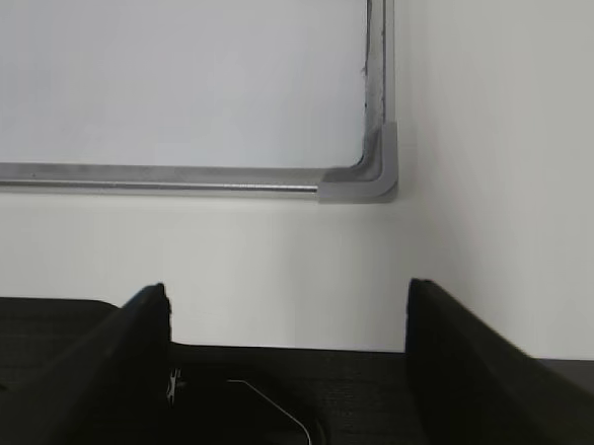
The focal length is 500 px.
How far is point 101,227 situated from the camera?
1.063 ft

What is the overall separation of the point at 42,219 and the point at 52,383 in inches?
11.15

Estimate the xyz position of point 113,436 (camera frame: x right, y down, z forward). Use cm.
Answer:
(-3.1, 3.6, 8.5)

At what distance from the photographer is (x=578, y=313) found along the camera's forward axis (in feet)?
0.95

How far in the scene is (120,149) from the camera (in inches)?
12.95

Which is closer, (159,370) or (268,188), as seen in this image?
(159,370)

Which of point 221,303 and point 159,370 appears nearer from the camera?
point 159,370

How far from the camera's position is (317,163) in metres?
0.32

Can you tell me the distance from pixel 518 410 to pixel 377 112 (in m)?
0.26

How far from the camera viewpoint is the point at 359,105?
1.055ft

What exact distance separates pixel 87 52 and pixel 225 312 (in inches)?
8.15

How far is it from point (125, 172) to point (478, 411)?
0.28m

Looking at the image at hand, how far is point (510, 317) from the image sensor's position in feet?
0.96

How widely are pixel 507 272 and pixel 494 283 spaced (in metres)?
0.01

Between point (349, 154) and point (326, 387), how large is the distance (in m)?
0.86

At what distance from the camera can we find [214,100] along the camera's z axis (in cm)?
33.1

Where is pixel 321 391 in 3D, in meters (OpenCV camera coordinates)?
(0.053, 0.361, 1.074)

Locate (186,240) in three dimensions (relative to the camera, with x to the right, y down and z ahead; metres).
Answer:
(-0.071, 0.012, 0.317)

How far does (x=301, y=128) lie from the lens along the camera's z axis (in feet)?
1.05

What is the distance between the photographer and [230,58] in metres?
0.34
